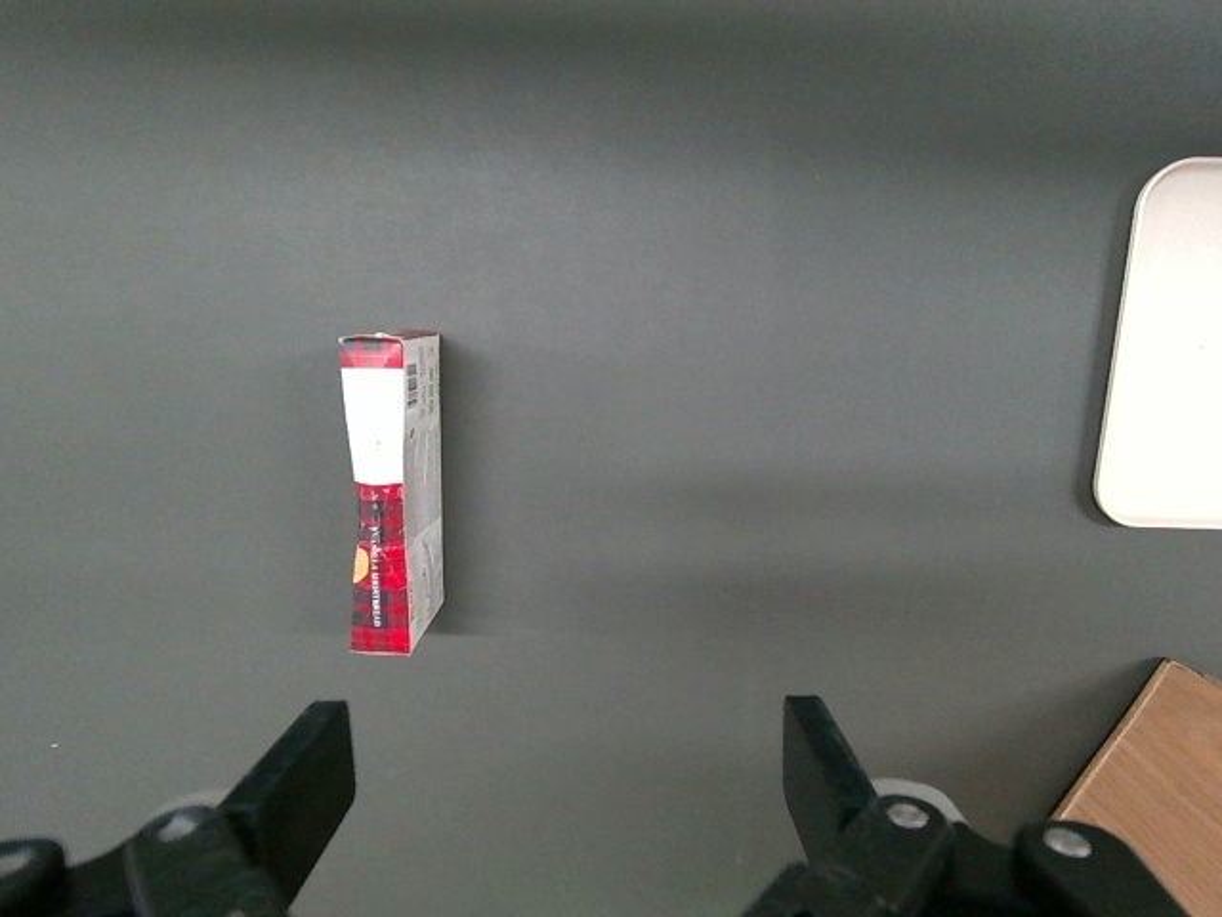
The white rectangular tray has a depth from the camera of 548 mm.
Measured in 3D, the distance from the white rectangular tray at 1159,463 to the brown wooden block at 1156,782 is 236 mm.
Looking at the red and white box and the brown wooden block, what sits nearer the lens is the red and white box.
